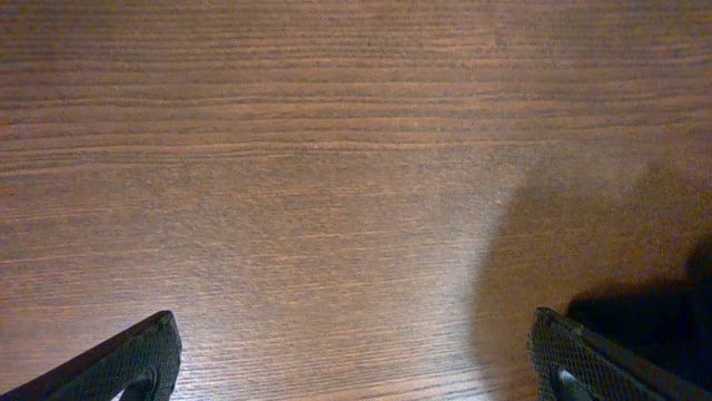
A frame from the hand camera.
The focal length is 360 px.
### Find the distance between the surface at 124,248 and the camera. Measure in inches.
7.5in.

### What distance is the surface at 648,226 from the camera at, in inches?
8.5in.

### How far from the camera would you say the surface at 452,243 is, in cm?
20.6cm.

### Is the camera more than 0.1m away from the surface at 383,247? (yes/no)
Yes.

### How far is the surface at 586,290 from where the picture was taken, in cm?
22.0cm.

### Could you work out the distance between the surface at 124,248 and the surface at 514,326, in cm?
22.8cm.

